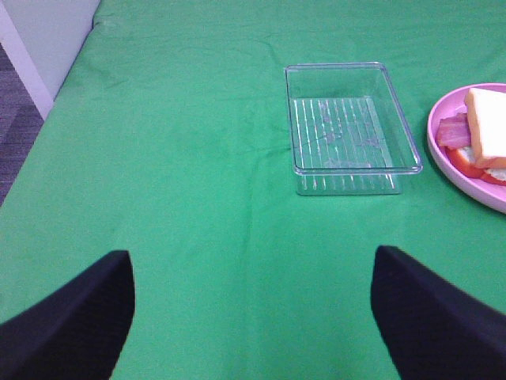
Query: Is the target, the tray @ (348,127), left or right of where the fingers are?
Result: right
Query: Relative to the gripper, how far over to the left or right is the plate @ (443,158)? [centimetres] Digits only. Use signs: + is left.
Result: -21.8
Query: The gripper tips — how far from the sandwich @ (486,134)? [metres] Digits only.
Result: 0.405
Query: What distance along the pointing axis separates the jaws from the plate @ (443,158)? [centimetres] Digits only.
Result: 30.9
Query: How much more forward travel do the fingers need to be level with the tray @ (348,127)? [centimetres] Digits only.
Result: 39.9
